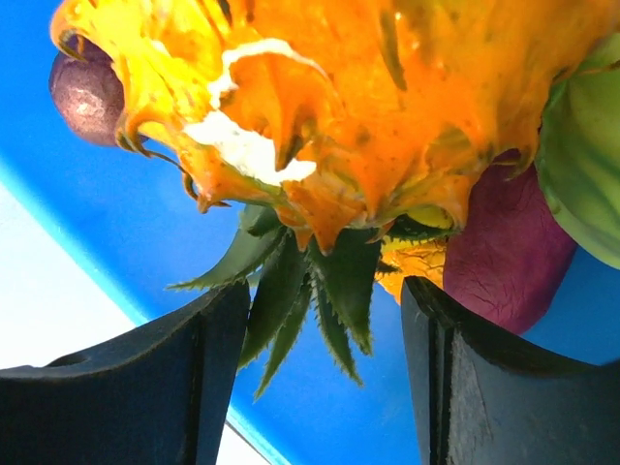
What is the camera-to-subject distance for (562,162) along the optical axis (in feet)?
0.31

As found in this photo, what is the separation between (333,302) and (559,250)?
0.09m

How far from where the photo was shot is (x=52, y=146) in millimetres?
231

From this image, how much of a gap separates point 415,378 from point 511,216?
0.236 feet

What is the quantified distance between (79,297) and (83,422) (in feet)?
1.85

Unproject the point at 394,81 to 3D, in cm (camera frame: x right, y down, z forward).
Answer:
(1.3, -2.3, 6.3)

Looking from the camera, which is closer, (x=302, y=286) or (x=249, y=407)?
(x=302, y=286)

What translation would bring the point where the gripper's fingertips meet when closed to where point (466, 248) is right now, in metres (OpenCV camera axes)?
(0.059, -0.012, 0.017)

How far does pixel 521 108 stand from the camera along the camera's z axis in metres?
0.07

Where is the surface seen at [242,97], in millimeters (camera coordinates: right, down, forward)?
(-10, -21, 67)

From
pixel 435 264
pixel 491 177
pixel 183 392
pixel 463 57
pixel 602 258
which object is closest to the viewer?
pixel 463 57

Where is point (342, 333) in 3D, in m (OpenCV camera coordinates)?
(0.011, 0.034, 0.140)

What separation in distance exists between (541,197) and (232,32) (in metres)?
0.12

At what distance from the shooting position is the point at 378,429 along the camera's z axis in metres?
0.22

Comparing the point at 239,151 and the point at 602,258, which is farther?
the point at 602,258

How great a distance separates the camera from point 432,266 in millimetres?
211

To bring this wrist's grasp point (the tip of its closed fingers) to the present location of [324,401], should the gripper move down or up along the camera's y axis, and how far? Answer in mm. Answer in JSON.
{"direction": "down", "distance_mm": 71}

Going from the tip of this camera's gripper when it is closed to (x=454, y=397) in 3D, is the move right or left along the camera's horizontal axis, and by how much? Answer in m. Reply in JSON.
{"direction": "right", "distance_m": 0.023}

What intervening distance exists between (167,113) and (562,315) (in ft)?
0.54

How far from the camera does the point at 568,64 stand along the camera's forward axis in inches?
2.64

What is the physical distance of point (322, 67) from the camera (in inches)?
2.48

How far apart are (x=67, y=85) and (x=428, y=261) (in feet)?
0.63

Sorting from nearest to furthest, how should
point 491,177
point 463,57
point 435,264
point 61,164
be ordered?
point 463,57, point 491,177, point 435,264, point 61,164

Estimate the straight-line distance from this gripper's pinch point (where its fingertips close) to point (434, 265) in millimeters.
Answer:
84

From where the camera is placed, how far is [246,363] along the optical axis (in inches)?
5.35

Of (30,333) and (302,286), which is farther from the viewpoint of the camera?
(30,333)

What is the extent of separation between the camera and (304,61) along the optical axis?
63 millimetres
